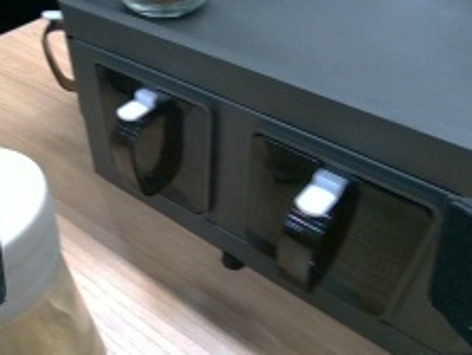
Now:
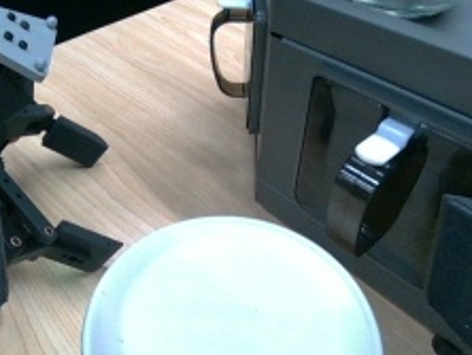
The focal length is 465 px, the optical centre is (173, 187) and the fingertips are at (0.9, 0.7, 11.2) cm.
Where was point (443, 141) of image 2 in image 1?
[179, 101]
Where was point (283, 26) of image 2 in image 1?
[76, 28]
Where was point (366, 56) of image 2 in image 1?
[126, 45]
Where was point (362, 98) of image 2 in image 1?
[124, 77]
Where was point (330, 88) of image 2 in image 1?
[109, 72]
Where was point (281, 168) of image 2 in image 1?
[98, 141]
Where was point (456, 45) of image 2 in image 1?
[171, 32]
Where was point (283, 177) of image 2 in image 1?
[101, 147]
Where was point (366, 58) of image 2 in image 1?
[126, 47]
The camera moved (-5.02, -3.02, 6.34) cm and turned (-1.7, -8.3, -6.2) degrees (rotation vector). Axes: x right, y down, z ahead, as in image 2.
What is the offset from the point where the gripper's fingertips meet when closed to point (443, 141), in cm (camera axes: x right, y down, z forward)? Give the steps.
Match in image 1: (179, 101)
Lens distortion: small
Corrected for the turn = (179, 101) rotated by (1.7, 8.3, 6.2) degrees = (257, 90)
Shift in x = 257 - 443 = -186 px
Pixels from centre = 257 - 173 = 84 px
Depth = (focal length · move right - pixels from centre · move ahead) / shift = (465 · (-5.02) - 84 · 6.34) / (-186) = (-2334.3 - 532.56) / (-186) = -2866.86 / (-186) = 15.4 cm
Right of the camera = (x - centre x) · depth / focal length = (443 - 173) · 15.4 / 465 = 8.9 cm
Down from the camera = (y - centre y) · depth / focal length = (141 - 187) · 15.4 / 465 = -1.5 cm
Offset = (right, down, depth) - fingertips = (8.9, -1.5, 15.4) - (0.9, 0.7, 11.2) = (8.0, -2.2, 4.2) cm
Would closing now pinch that exact spot? no
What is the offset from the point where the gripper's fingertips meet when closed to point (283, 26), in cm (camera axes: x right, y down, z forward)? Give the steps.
Match in image 1: (76, 28)
Lens distortion: small
Corrected for the turn = (76, 28) rotated by (1.7, 8.3, 6.2) degrees = (162, 9)
Shift in x = 162 - 283 = -121 px
Pixels from centre = 162 - 173 = -11 px
Depth = (focal length · move right - pixels from centre · move ahead) / shift = (465 · (-5.02) - (-11) · 6.34) / (-121) = (-2334.3 - (-69.74)) / (-121) = -2264.56 / (-121) = 18.7 cm
Right of the camera = (x - centre x) · depth / focal length = (283 - 173) · 18.7 / 465 = 4.4 cm
Down from the camera = (y - centre y) · depth / focal length = (26 - 187) · 18.7 / 465 = -6.5 cm
Offset = (right, down, depth) - fingertips = (4.4, -6.5, 18.7) - (0.9, 0.7, 11.2) = (3.5, -7.2, 7.5) cm
Would closing now pinch that exact spot? no
